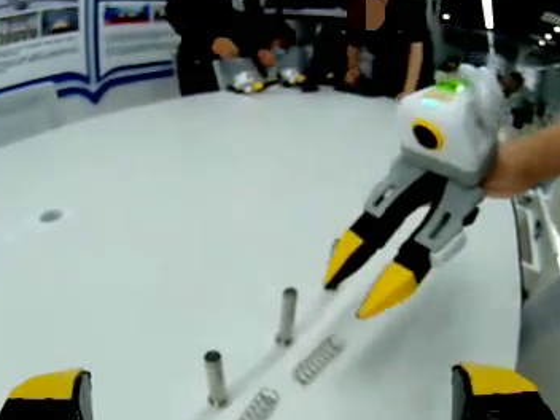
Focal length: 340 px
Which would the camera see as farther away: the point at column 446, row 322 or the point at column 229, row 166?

The point at column 229, row 166.

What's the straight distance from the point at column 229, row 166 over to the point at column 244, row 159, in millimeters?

42 mm.

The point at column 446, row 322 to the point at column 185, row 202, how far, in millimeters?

381 mm.

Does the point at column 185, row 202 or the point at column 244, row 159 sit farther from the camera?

The point at column 244, row 159.

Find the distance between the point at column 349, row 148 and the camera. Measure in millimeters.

763 mm.

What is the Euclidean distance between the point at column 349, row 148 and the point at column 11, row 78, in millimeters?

1954 mm.

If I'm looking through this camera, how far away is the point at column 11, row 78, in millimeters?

1411 mm.

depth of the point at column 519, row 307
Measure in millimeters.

317 mm.

